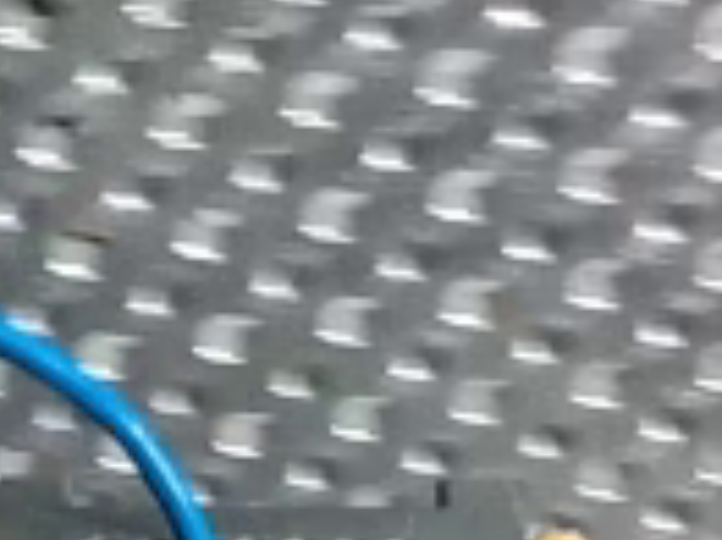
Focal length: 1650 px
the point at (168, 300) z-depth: 0.265 m.
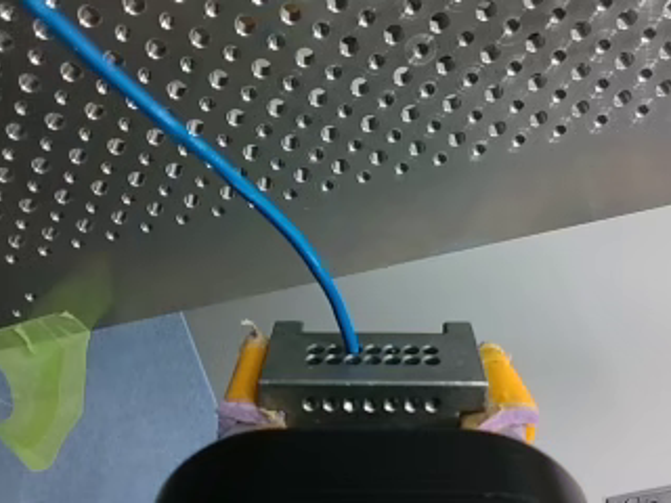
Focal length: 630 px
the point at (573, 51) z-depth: 0.283 m.
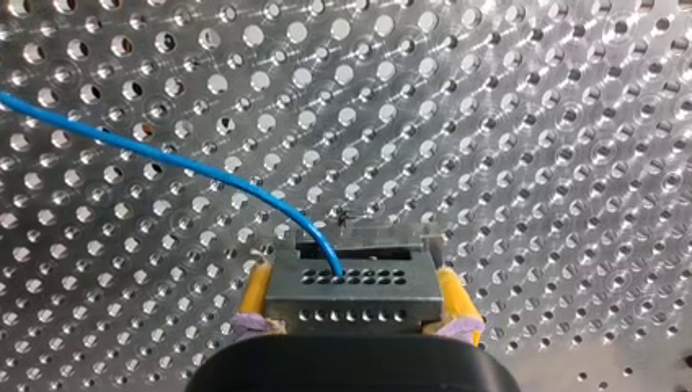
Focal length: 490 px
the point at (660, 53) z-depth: 0.236 m.
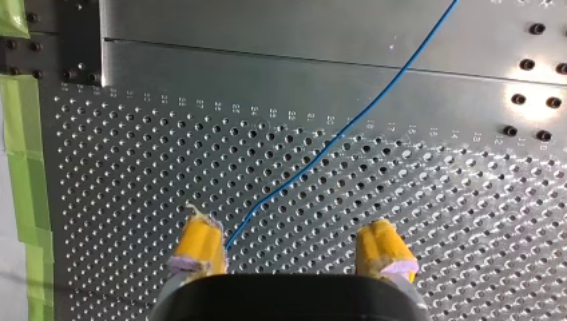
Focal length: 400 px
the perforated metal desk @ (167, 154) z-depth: 0.451 m.
